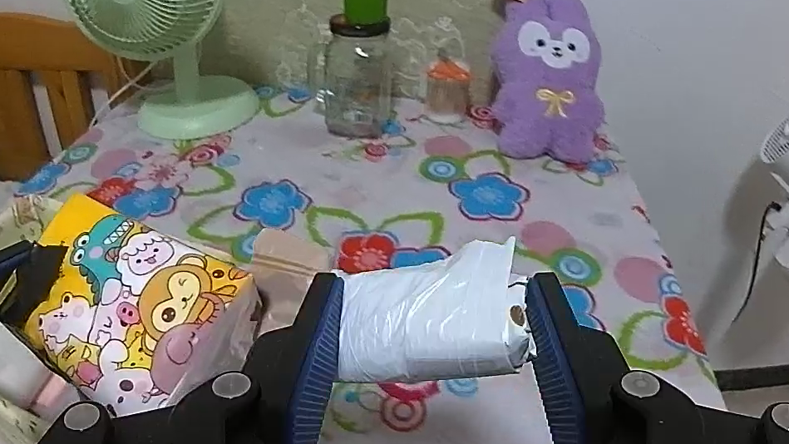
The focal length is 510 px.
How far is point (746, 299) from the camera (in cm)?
69.6
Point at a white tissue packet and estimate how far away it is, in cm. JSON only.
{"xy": [450, 318], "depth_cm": 10.2}
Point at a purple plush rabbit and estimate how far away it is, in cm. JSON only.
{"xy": [547, 51], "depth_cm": 58.9}
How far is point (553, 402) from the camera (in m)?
0.086
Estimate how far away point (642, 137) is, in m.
0.742
